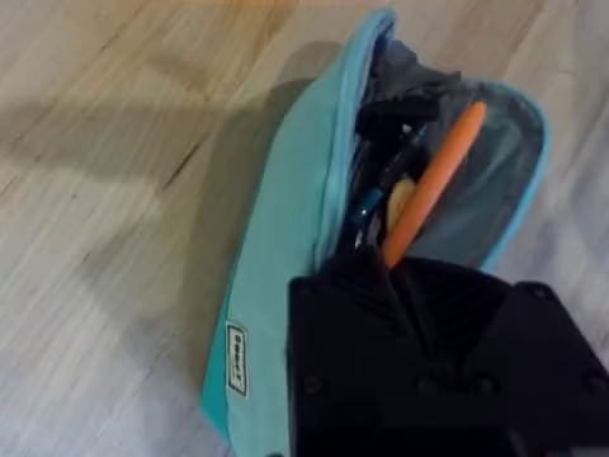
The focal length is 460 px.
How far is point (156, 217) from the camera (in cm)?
24.9
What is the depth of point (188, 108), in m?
0.25
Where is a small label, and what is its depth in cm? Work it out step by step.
Location: (237, 337)
Edge pixels: (235, 325), (237, 392)
Span in the image = sqrt((237 - 235)^2 + (392 - 325)^2) = 67 px
Actual span ≈ 3.3 cm
Distance from the camera = focal length * actual span / span in the image = 460 * 3.3 / 67 = 22.7 cm
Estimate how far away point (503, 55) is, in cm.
32.6
